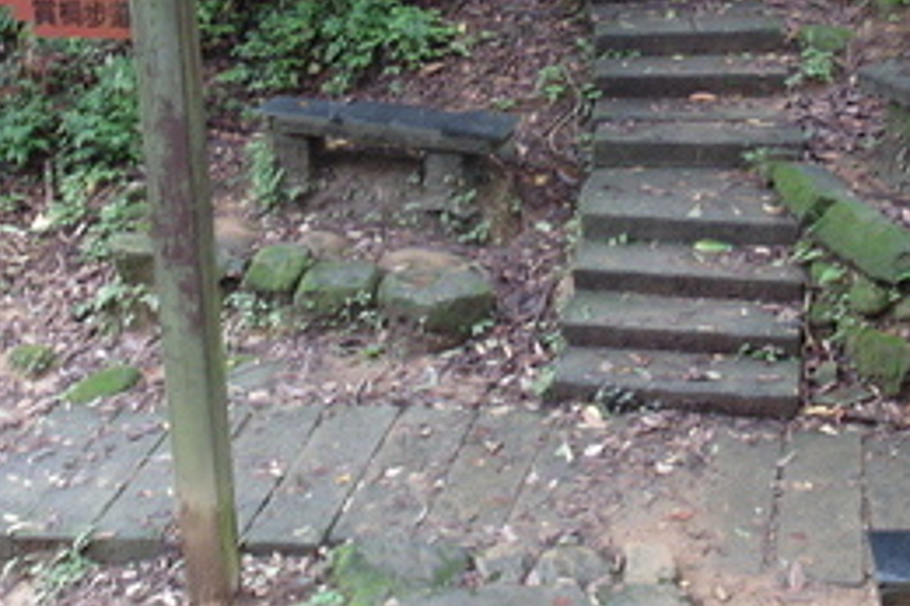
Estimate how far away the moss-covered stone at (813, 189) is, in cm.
553.3
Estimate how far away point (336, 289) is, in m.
5.691
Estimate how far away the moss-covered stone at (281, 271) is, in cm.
581.6
